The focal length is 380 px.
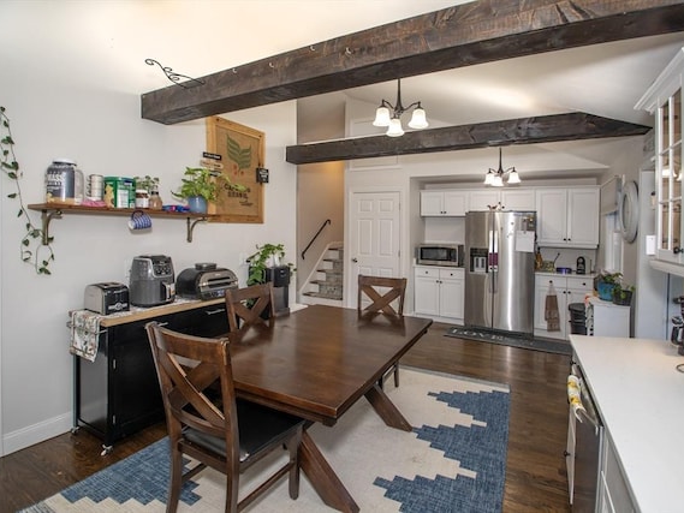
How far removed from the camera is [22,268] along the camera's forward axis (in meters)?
2.49

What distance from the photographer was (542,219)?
16.9 feet

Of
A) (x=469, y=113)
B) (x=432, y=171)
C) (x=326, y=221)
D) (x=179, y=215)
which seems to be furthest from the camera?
(x=326, y=221)

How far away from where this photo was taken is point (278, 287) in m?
4.08

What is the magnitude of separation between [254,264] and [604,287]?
133 inches

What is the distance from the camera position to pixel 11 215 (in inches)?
95.6

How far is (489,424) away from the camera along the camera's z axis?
2721mm

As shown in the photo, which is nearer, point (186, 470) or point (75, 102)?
point (186, 470)

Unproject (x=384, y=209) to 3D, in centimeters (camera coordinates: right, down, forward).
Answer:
(66, -73, 595)

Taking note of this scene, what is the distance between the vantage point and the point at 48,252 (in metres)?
2.61

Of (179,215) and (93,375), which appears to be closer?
(93,375)

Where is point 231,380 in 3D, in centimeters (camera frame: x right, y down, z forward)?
(-42, 47, 148)

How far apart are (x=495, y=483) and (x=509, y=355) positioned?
2449 mm

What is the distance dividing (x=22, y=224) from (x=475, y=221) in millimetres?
4745

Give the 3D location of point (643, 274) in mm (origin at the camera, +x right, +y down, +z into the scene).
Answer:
(2429, 145, 2987)

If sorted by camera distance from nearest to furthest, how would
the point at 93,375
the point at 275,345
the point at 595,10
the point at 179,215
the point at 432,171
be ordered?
the point at 595,10, the point at 275,345, the point at 93,375, the point at 179,215, the point at 432,171

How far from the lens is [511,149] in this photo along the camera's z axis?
5000mm

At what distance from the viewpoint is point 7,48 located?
2.38 m

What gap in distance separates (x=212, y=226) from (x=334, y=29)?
81.0 inches

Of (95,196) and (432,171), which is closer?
(95,196)

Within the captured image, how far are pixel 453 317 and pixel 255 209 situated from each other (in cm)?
334

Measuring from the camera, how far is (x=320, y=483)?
192 centimetres

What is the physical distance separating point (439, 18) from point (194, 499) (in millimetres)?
2726
